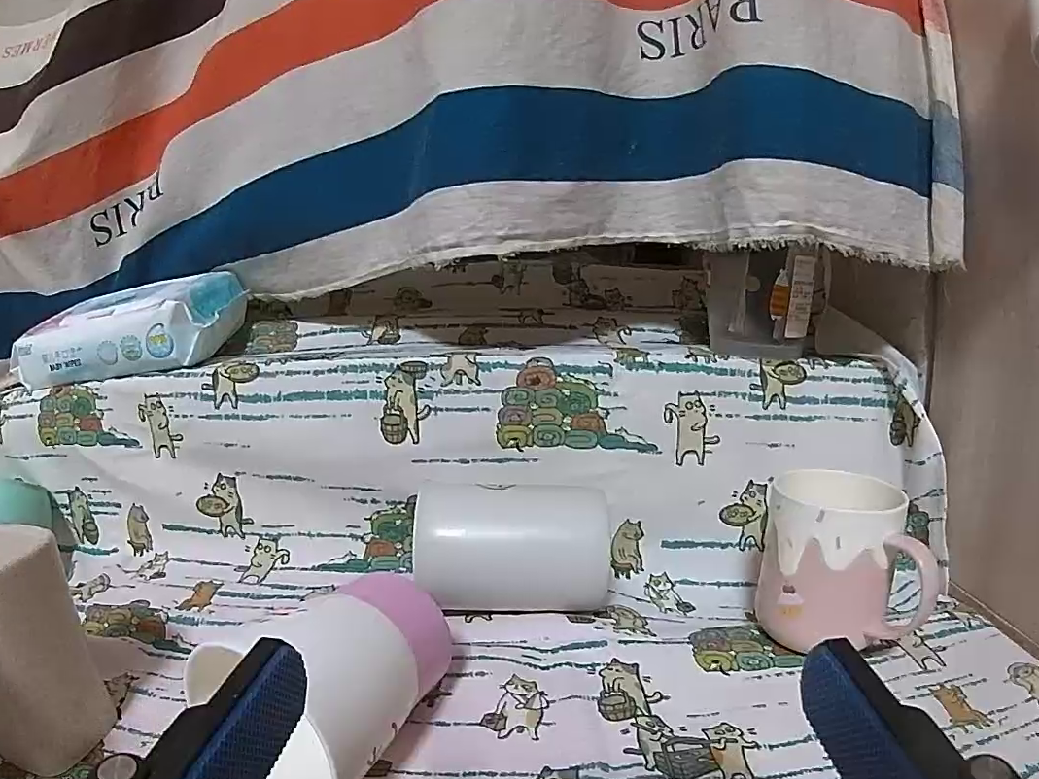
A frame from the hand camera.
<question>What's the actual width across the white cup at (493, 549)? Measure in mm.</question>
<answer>73 millimetres</answer>
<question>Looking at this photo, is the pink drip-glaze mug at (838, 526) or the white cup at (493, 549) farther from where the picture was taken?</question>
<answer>The white cup</answer>
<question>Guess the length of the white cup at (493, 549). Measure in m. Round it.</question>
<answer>0.11 metres</answer>
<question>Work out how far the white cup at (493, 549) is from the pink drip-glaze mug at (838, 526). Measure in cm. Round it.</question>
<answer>19 centimetres</answer>
